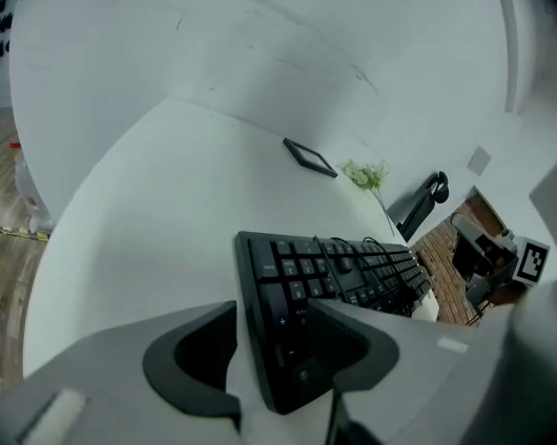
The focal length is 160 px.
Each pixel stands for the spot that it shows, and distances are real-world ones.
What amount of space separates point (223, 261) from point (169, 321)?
6.8 cm

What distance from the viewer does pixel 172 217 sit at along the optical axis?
0.127m

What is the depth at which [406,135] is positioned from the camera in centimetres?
52.7

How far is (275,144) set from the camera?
0.377 m

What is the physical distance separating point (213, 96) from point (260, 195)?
12.40 inches

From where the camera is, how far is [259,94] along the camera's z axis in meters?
0.336

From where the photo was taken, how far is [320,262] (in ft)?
0.484

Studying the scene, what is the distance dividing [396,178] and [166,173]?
99.2cm

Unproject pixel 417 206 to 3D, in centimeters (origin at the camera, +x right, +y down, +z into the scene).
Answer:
(83.8, -10.0, 78.4)

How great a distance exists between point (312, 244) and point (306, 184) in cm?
19.2

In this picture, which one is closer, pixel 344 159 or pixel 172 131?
pixel 172 131

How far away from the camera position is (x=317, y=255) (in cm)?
15.4

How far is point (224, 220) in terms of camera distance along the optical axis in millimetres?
157

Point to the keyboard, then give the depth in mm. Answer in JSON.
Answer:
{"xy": [349, 269], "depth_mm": 157}

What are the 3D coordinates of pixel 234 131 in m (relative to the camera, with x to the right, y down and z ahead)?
(-0.092, -0.195, 0.306)

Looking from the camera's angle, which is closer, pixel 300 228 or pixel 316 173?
pixel 300 228

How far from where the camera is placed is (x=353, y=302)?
14.2 cm

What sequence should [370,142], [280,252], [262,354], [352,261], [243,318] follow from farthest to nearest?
[370,142]
[352,261]
[280,252]
[243,318]
[262,354]
